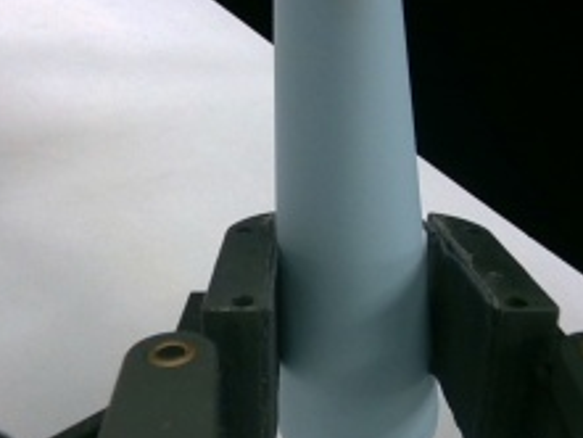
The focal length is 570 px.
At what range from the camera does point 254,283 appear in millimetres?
81

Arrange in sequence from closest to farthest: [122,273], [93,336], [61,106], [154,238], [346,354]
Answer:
[346,354], [93,336], [122,273], [154,238], [61,106]

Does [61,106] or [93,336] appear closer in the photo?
[93,336]

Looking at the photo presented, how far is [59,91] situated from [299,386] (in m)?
0.236

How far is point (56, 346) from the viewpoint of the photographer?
0.168 meters

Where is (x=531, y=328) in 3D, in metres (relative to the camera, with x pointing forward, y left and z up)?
(0.073, -0.031, -0.014)

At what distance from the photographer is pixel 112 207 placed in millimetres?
230

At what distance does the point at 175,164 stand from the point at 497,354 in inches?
8.79

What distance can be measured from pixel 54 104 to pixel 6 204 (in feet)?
0.268

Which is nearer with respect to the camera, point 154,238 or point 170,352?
point 170,352

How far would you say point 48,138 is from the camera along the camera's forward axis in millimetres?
245

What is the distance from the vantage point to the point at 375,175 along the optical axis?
93 mm

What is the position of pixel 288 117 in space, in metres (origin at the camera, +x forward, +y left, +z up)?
(0.097, 0.000, 0.017)

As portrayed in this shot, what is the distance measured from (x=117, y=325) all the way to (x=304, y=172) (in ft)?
0.379

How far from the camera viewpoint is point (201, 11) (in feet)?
1.576

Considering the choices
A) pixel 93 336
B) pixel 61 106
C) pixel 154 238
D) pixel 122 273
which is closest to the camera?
pixel 93 336

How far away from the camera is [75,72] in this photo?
30.1 centimetres

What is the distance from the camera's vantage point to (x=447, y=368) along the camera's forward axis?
8.9 centimetres

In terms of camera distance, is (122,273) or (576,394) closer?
(576,394)

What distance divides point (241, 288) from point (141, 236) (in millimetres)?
155

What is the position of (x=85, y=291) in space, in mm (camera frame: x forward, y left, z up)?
(190, 68, -24)

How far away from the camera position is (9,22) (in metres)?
0.309

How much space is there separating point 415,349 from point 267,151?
0.250m
